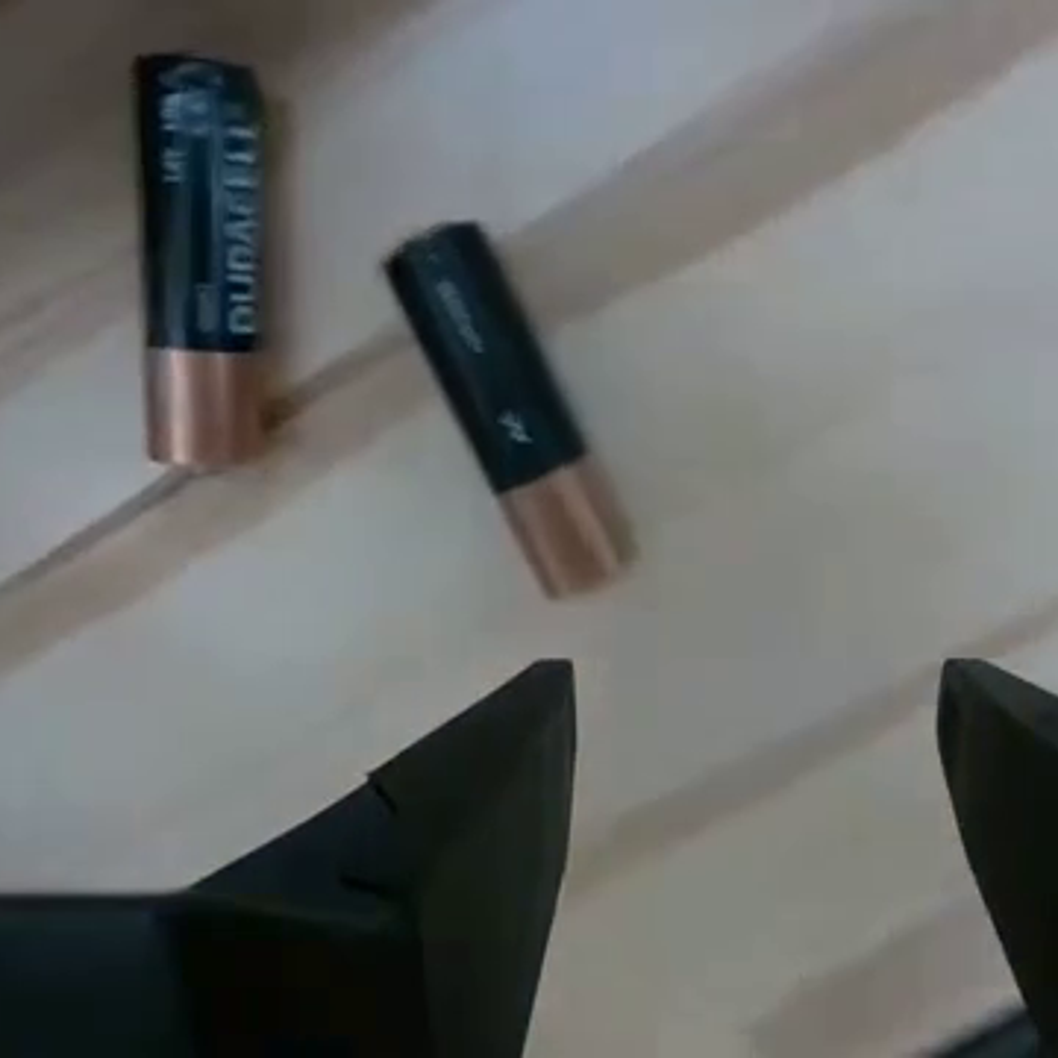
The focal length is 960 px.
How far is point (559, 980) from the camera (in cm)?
16.3
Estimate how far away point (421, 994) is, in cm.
6.1
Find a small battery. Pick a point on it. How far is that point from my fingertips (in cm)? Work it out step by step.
Where the fingertips would meet: at (755, 705), depth ≈ 11.0 cm
Small battery: at (198, 92), depth ≈ 12.0 cm
Ahead = object depth - fingertip depth = 12.0 - 11.0 = 1.0 cm
Right of the fingertips ≈ -7.0 cm
Down from the fingertips ≈ -7.6 cm
Distance = √(ahead² + right² + down²) = √(1.0² + (-7.0)² + (-7.6)²) = 10.4 cm
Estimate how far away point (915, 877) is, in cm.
15.7
